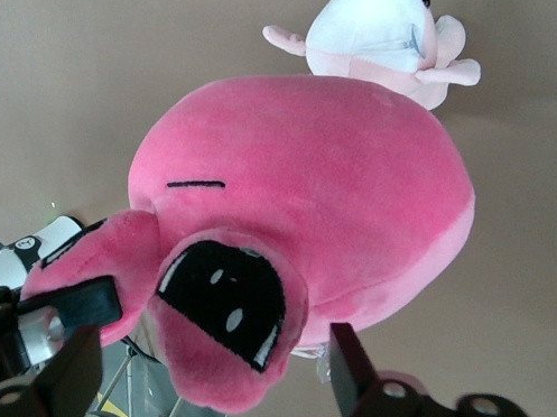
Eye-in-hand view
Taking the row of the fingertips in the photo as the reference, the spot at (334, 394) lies below it.
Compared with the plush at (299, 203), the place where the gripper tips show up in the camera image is lower.
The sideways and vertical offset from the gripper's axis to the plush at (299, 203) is 1.3 in right and 2.0 in up.
